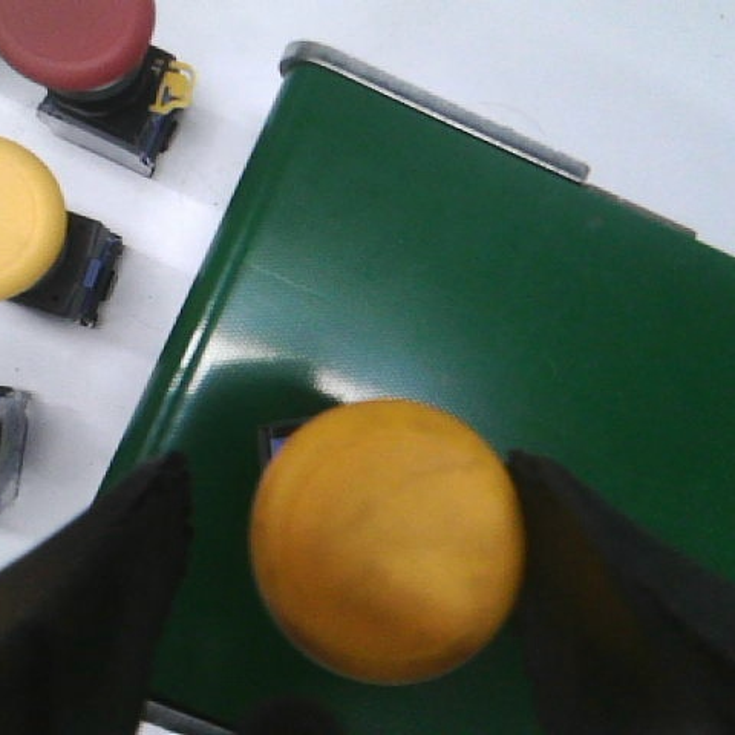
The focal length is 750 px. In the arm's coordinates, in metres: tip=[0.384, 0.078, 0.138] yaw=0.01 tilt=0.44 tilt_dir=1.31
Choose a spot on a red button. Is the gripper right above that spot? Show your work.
Red button: at (69, 45)
Where the gripper would land: (341, 551)
Error right in the picture: about -0.057 m
Error up in the picture: about 0.102 m
Picture right, in the arm's axes = (cos(yaw), sin(yaw)) = (cos(0.01), sin(0.01)) = (1.000, 0.010)
Picture up, in the arm's axes = (-sin(yaw), cos(yaw)) = (-0.010, 1.000)
Move = error right * picture right + error up * picture up = -0.057 * (1.000, 0.010) + 0.102 * (-0.010, 1.000) = (-0.058, 0.101) m
Target = tip + move = (0.384, 0.078) + (-0.058, 0.101) = (0.326, 0.179) m
Length of the move = sqrt((-0.058)^2 + 0.101^2) = 0.116 m
Lined up (within 0.02 m)? 0.116 >= 0.02, so no
